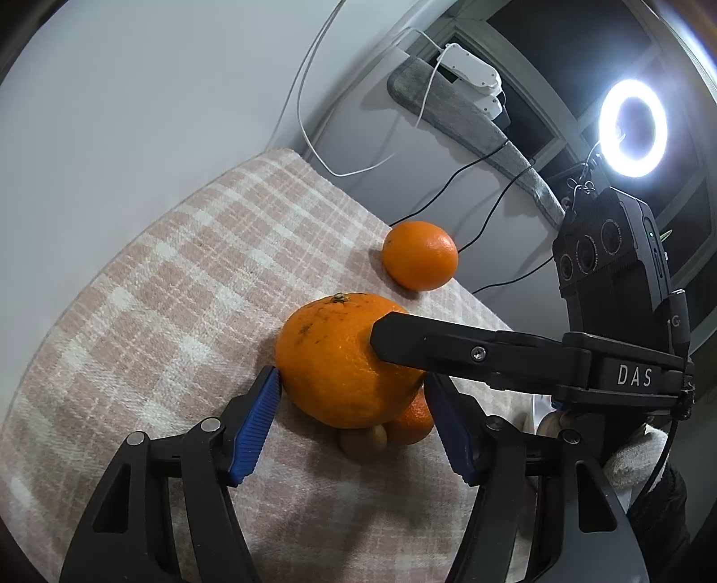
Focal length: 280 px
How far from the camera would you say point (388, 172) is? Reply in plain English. The estimated depth of point (388, 172) from the camera is 43.6 centimetres.
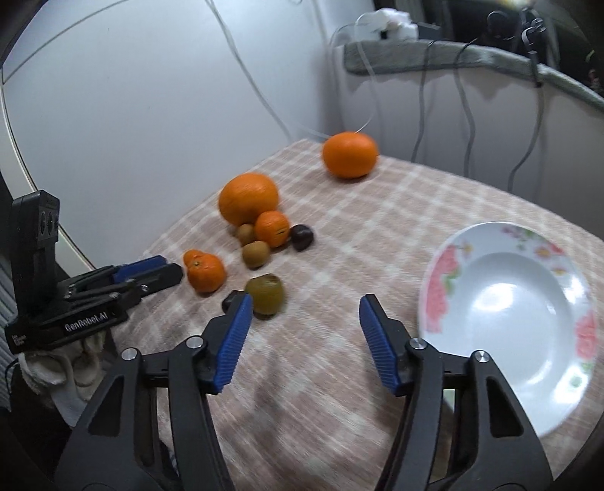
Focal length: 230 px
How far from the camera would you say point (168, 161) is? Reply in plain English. The estimated depth of point (168, 161) from the camera is 29.5 centimetres.
